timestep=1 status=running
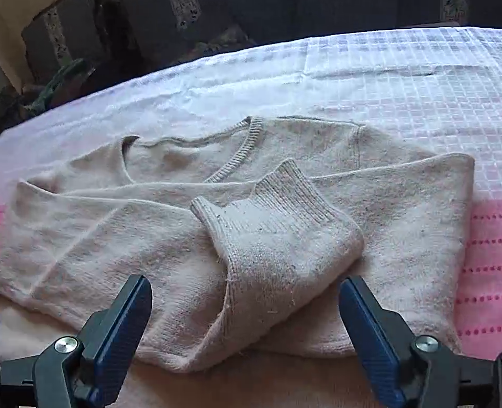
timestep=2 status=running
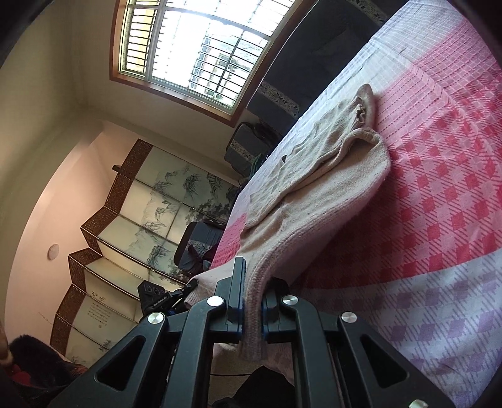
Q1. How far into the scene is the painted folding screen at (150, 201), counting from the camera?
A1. approx. 214.3 cm

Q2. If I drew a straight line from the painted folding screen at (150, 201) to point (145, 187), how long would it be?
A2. approx. 18.5 cm

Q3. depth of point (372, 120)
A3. approx. 21.9 cm

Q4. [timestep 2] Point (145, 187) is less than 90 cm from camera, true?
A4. no

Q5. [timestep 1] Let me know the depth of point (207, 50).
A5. approx. 107.2 cm

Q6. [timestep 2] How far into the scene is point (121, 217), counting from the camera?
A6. approx. 203.8 cm

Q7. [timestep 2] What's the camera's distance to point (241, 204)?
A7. approx. 90.7 cm

